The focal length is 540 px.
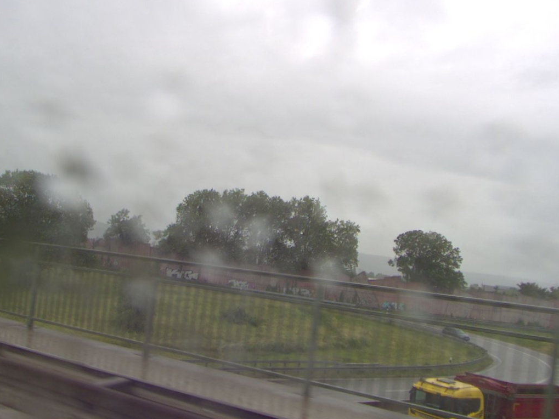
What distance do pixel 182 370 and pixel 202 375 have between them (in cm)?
186

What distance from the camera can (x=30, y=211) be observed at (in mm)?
65473

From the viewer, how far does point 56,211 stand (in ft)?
219

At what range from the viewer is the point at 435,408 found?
2472 centimetres

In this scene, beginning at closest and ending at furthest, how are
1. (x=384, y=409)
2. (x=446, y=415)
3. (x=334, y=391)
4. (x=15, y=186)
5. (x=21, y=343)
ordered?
(x=21, y=343) → (x=446, y=415) → (x=384, y=409) → (x=334, y=391) → (x=15, y=186)

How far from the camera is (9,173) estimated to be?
70.2 metres

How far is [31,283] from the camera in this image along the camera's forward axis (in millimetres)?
8261

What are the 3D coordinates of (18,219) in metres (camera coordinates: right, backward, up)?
(-33.19, -65.30, -0.97)

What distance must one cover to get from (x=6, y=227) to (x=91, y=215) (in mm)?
11415

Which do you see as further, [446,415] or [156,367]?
[156,367]

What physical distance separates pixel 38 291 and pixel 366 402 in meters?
25.5

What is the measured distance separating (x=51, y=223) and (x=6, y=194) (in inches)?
261

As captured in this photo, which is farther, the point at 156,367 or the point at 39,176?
the point at 39,176

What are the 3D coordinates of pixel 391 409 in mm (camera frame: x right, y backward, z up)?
(6377, -31542, -11158)

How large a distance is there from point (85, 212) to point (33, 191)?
7088 millimetres

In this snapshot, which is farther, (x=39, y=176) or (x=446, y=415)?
(x=39, y=176)

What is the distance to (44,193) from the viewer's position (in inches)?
2627

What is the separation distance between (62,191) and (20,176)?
20.2ft

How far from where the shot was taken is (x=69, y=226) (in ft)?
220

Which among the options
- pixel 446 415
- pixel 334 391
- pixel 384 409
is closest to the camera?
pixel 446 415

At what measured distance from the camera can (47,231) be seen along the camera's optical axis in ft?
212

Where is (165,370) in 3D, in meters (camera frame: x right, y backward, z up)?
(-7.20, -32.90, -9.79)

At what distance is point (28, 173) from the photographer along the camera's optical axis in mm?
70100
